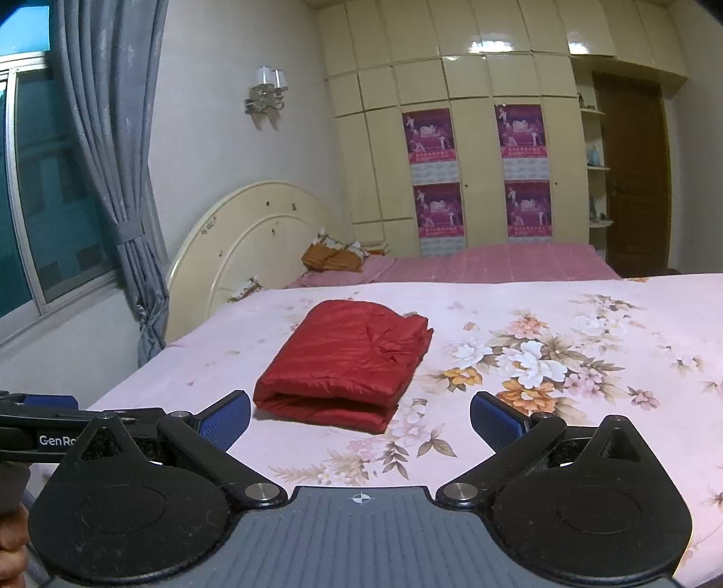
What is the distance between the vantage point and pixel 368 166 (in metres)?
2.634

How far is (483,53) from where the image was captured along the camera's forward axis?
193.1cm

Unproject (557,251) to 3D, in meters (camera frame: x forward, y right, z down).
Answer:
(1.862, 1.236, -0.393)

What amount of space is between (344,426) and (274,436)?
102 millimetres

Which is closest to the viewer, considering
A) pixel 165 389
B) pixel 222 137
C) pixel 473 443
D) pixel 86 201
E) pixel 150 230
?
pixel 473 443

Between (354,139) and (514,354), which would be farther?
(354,139)

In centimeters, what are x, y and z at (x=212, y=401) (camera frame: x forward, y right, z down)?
(54.7, -26.8, 15.7)

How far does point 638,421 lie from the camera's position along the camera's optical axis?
33.3 cm

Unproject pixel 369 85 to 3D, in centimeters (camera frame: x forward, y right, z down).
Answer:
(232.3, 6.0, -186.7)

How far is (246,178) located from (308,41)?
1.576 meters

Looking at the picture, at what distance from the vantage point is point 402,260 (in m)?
2.291

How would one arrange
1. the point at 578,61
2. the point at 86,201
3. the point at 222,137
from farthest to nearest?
the point at 578,61 → the point at 222,137 → the point at 86,201

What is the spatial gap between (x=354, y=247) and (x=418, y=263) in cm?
46.7

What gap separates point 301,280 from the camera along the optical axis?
1.982 meters

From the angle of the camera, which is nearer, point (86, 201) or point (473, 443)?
point (473, 443)

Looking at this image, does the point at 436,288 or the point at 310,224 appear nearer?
the point at 436,288

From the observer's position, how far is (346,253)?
2.206m

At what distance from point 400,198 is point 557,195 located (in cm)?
131.3

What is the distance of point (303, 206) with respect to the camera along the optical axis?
6.824ft

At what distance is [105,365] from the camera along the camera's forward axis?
0.924 metres

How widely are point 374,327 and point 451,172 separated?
229.9 cm

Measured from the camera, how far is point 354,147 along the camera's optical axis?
2.598m

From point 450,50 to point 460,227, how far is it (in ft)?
4.926
